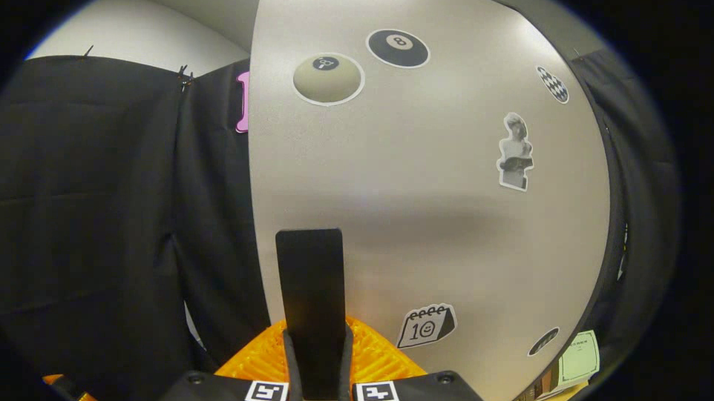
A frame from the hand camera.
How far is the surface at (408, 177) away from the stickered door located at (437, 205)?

In the real scene, the surface at (408, 177) and the stickered door located at (437, 205) are separated by 2.5 cm, point to point.

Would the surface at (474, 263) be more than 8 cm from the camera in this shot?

Yep

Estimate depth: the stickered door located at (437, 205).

The stickered door located at (437, 205) sits 13.4 cm from the camera.

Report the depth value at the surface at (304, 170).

In camera coordinates, the surface at (304, 170) has a depth of 13.4 cm.

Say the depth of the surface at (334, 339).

Seen from the camera, the surface at (334, 339) lies at a depth of 10.1 cm.

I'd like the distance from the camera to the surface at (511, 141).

In camera coordinates, the surface at (511, 141) has a depth of 12.9 cm.

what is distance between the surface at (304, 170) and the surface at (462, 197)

The straight-line distance between the surface at (304, 170) and the surface at (462, 197) is 9.6 cm.

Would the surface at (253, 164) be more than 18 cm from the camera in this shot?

Nope

